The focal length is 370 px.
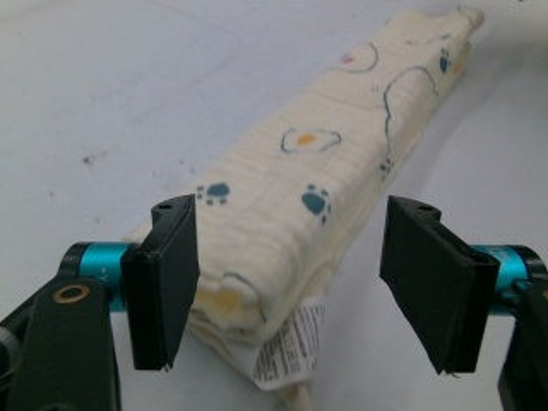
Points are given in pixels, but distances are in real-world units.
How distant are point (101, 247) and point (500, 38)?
0.384 meters

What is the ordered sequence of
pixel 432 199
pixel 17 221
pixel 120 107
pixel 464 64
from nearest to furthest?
pixel 17 221 < pixel 432 199 < pixel 120 107 < pixel 464 64

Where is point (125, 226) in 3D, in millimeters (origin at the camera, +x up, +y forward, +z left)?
(-10, 176, 72)

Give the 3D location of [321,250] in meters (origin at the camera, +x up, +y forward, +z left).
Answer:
(-0.019, 0.156, -0.019)

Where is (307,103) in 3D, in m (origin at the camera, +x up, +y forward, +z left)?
(0.058, 0.213, -0.019)

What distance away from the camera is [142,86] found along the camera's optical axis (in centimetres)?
24.9

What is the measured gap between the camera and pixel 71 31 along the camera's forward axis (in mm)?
288

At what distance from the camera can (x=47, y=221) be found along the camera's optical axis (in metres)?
0.174

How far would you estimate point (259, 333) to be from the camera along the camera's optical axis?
0.127 metres

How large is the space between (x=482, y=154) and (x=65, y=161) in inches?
9.66

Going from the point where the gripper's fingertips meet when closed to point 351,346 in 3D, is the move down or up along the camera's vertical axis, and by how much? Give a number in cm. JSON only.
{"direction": "down", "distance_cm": 5.0}

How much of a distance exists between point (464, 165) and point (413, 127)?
3.8 cm

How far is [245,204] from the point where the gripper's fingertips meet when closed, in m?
0.042

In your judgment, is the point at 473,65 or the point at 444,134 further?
the point at 473,65

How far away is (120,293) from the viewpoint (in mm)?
74

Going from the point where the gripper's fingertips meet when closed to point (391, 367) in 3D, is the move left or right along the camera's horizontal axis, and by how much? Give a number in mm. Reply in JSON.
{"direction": "right", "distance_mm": 42}

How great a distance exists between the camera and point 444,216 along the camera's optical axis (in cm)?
19.9

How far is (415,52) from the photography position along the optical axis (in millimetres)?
252

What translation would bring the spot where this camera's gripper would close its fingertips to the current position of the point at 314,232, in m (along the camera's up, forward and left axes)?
(-0.003, 0.034, -0.012)

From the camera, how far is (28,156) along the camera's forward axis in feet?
0.655

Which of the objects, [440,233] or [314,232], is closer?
[440,233]

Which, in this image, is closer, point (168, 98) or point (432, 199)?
point (432, 199)

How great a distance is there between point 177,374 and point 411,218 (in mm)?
103

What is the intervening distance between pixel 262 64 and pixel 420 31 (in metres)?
0.116

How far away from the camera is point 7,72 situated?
24.7 centimetres

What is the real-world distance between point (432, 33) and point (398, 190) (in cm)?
13.7

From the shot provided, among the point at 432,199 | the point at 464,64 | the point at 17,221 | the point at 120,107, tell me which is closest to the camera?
the point at 17,221
